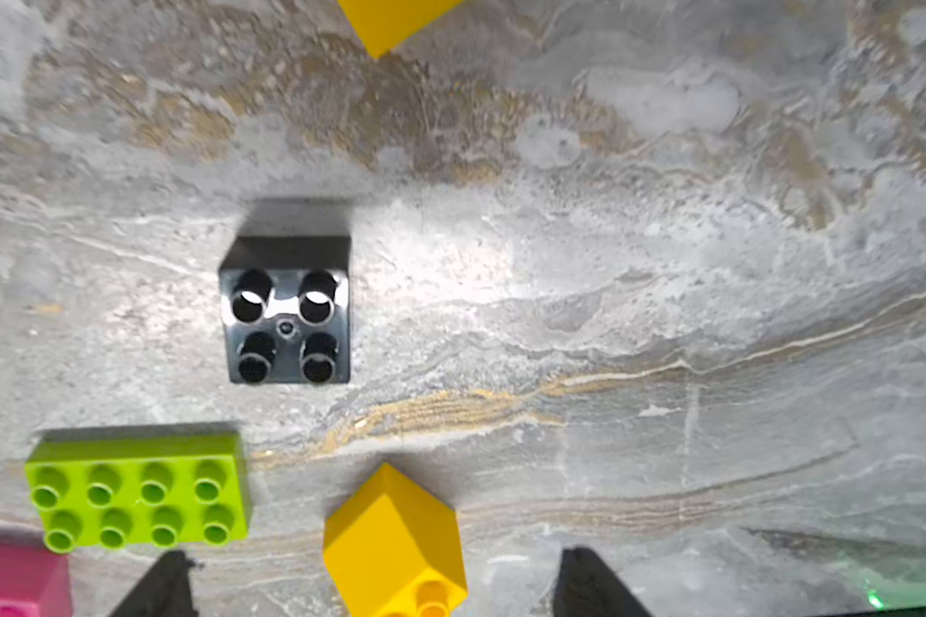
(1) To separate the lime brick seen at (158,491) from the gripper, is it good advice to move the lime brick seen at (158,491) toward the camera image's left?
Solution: yes
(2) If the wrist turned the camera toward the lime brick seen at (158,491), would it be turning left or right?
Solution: left
